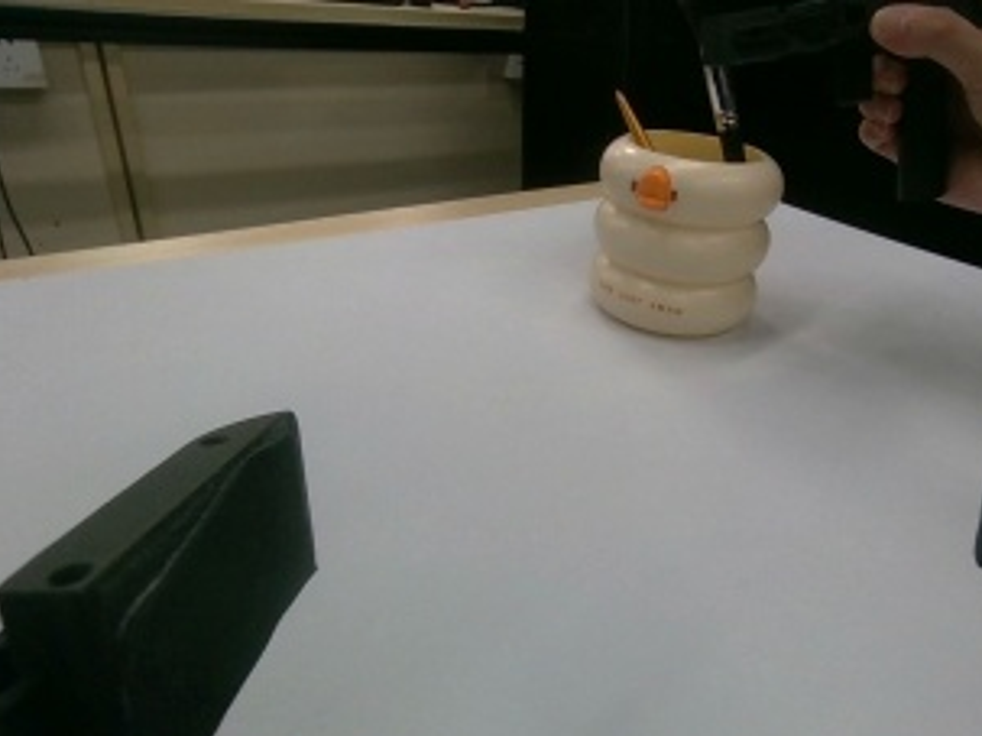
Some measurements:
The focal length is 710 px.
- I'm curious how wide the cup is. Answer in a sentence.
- The cup has a width of 9.5 centimeters.
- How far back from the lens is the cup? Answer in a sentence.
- Measured from the camera, the cup is 36.0 centimeters away.
